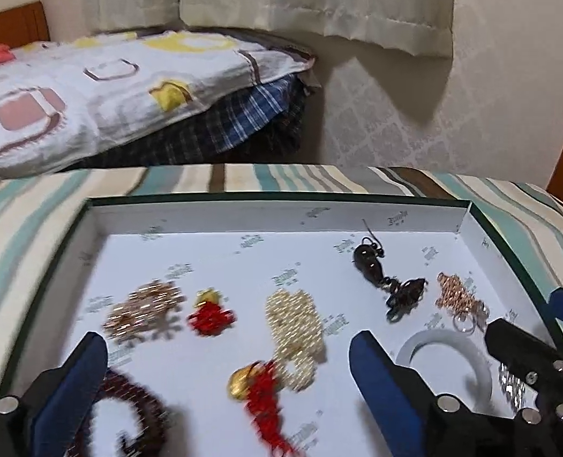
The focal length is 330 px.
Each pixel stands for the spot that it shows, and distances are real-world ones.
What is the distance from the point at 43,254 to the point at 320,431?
23.7 cm

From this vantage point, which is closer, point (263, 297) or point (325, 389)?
point (325, 389)

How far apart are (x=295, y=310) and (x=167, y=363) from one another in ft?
0.27

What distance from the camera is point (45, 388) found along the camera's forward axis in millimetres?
63

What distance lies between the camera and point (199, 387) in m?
0.15

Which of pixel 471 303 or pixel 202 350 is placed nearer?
pixel 202 350

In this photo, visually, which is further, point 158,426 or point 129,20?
point 129,20

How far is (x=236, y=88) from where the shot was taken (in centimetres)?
69.5

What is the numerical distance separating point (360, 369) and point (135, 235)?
20.2 cm

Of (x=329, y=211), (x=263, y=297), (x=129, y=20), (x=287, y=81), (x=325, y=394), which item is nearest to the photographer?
(x=325, y=394)

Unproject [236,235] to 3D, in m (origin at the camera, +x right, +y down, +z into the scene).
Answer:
(-0.035, 0.005, 0.253)

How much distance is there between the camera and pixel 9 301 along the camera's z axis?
172 mm

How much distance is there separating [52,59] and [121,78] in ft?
1.79

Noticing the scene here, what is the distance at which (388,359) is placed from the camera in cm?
9.4

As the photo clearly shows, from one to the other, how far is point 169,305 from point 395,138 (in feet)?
2.71

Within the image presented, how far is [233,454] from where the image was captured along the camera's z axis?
128mm

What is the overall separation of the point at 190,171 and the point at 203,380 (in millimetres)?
264

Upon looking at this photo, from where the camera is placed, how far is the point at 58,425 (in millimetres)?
59

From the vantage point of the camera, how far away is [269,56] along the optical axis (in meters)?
0.77

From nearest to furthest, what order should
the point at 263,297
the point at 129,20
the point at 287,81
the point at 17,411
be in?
1. the point at 17,411
2. the point at 263,297
3. the point at 287,81
4. the point at 129,20

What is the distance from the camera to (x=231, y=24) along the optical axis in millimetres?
840

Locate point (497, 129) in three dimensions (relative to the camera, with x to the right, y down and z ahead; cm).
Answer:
(54.6, -24.7, 66.4)

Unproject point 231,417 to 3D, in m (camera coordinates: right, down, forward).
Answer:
(-0.022, 0.094, 0.143)
